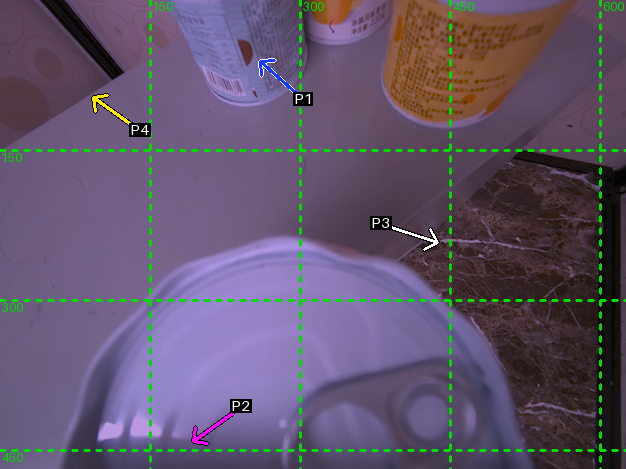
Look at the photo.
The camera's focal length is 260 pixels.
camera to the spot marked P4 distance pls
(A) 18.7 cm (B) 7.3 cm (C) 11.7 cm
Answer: A
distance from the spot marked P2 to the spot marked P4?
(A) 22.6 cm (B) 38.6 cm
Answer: A
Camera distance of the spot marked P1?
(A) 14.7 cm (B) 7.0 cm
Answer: A
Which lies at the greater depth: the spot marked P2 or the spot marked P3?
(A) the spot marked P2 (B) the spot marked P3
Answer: B
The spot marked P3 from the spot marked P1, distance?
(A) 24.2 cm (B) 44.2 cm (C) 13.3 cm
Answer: B
